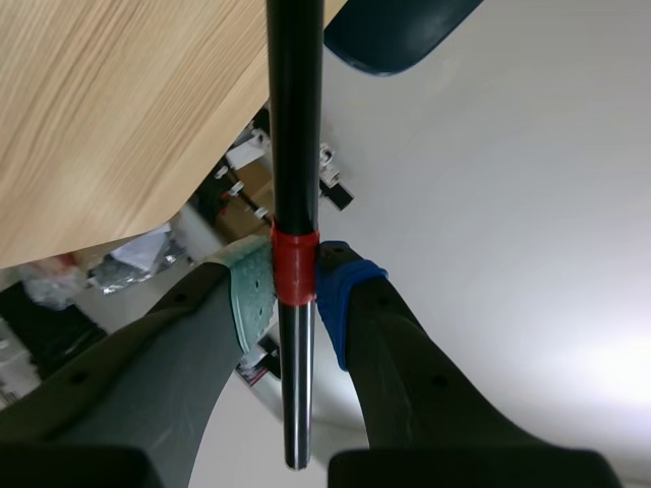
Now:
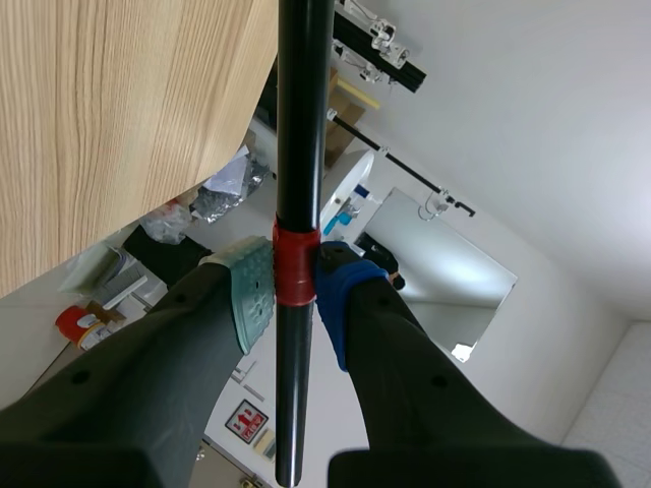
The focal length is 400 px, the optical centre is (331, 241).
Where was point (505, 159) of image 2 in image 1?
[411, 286]
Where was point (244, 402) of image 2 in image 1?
out of view
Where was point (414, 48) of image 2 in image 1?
[347, 173]
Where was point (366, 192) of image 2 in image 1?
hidden
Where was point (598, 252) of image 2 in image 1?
[483, 387]
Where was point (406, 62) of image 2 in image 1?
[337, 183]
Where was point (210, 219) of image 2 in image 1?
[108, 289]
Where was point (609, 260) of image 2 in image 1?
[492, 396]
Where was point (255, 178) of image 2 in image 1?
[169, 257]
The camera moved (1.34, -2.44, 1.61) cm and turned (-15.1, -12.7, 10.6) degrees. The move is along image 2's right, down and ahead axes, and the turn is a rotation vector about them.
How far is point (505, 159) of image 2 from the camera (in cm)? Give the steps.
Match in image 1: (411, 286)
Lens distortion: small
Corrected for the turn = (411, 286) rotated by (15.1, 12.7, -10.6) degrees = (508, 154)
Parallax in y = 154 - 159 = -5 px, too small to triangulate
Depth by eye ~ 188.6 cm
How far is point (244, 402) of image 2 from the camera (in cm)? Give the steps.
Match in image 1: out of view, so can't triangulate
Depth by eye ~ 241.1 cm
